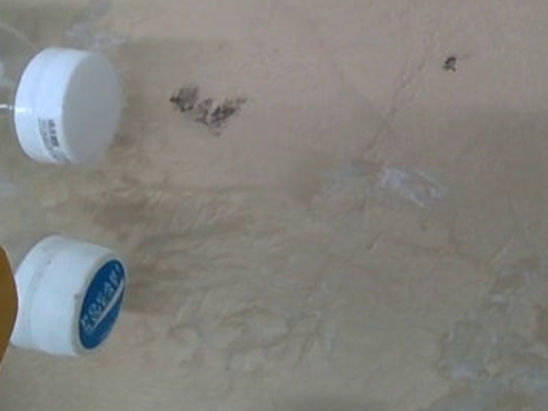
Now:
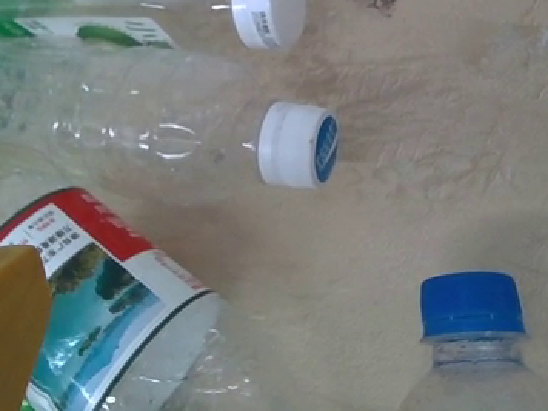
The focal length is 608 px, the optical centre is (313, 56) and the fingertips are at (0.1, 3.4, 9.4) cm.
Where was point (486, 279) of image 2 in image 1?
out of view
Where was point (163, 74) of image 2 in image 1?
out of view
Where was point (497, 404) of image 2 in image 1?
out of view
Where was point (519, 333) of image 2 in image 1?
out of view
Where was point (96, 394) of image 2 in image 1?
out of view
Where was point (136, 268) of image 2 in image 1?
out of view
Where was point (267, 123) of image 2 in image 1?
[25, 267]
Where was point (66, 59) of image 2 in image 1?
out of view
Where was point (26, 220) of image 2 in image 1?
out of view
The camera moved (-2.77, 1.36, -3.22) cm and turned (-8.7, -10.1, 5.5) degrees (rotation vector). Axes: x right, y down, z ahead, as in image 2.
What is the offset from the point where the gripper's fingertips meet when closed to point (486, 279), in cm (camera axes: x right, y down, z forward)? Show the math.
Same point in image 1: out of view, so can't triangulate
Depth ≈ 17.9 cm
Right of the camera = (x - centre x) × depth / focal length = (486 - 313) × 17.9 / 608 = 5.1 cm
Down from the camera = (y - centre y) × depth / focal length = (279 - 56) × 17.9 / 608 = 6.6 cm
From the fingertips = (right, down, depth) - fingertips = (5.1, 6.6, 17.9) - (0.1, 3.4, 9.4) = (5.0, 3.2, 8.5) cm
If I closed now, would that point be between the fingertips? no
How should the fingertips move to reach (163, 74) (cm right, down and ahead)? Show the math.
Same point in image 1: out of view, so can't triangulate
Depth ≈ 23.0 cm
Right of the camera = (x - centre x) × depth / focal length = (163 - 313) × 23.0 / 608 = -5.7 cm
Down from the camera = (y - centre y) × depth / focal length = (74 - 56) × 23.0 / 608 = 0.7 cm
From the fingertips = (right, down, depth) - fingertips = (-5.7, 0.7, 23.0) - (0.1, 3.4, 9.4) = (-5.8, -2.7, 13.6) cm
If I closed now, would that point be between the fingertips? no
